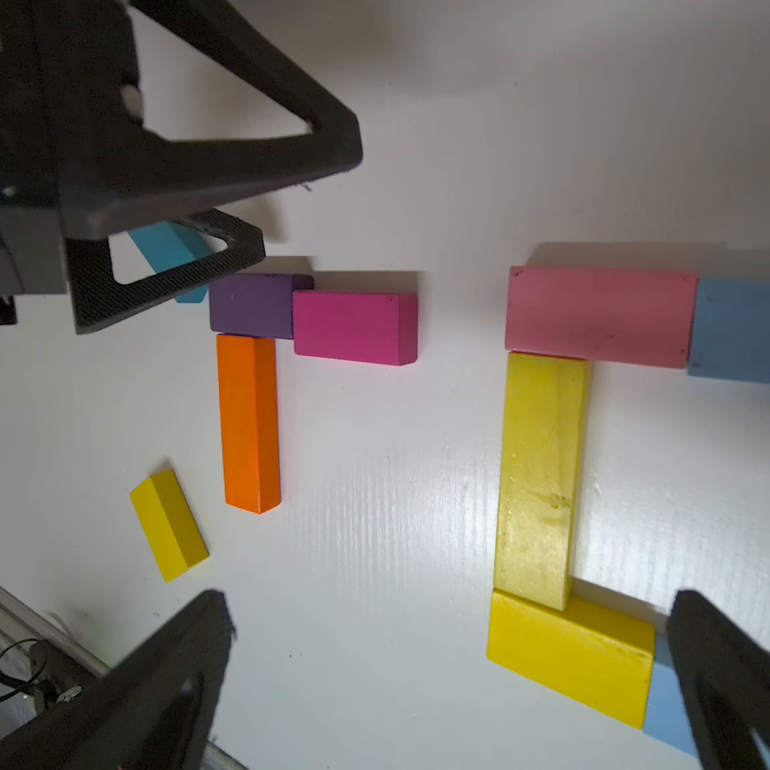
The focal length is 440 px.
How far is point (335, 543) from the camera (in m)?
0.222
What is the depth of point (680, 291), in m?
0.133
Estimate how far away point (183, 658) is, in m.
0.080
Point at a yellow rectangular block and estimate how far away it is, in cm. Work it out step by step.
Pixel: (162, 508)
Edge pixels: (149, 478), (187, 569)
Apparent span = √((187 − 149)² + (569 − 478)²) = 99 px
Physical span ≈ 5.7 cm
Distance from the camera = focal length × physical span / apparent span = 440 × 5.7 / 99 = 25.3 cm
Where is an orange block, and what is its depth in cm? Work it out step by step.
Pixel: (244, 354)
Edge pixels: (245, 337), (254, 512)
Apparent span = √((254 − 245)² + (512 − 337)²) = 175 px
Physical span ≈ 8.5 cm
Distance from the camera = focal length × physical span / apparent span = 440 × 8.5 / 175 = 21.4 cm
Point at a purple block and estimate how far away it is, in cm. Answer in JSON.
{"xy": [249, 300], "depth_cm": 21.4}
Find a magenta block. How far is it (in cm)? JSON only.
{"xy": [353, 326], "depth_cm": 18.5}
